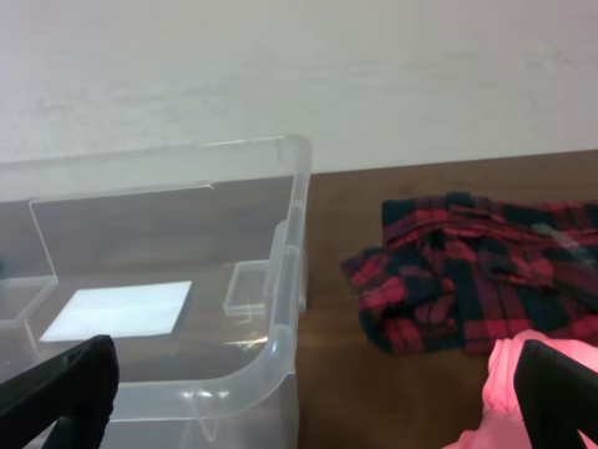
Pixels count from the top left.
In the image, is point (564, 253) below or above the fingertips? In the image, point (564, 253) is above the fingertips.
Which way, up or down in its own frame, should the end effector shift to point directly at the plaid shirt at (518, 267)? Move down.
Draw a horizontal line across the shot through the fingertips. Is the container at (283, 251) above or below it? The container at (283, 251) appears above the fingertips in the shot.
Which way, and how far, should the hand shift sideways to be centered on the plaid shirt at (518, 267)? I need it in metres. Approximately 0.15 metres to the right.
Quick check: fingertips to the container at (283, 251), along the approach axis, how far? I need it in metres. 0.12 metres from the fingertips.
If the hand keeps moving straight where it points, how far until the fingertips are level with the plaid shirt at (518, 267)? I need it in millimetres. 190 millimetres forward.
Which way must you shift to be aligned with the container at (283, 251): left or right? The answer is left.
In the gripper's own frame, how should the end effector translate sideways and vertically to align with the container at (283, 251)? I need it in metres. Move 0.02 metres to the left and 0.03 metres down.
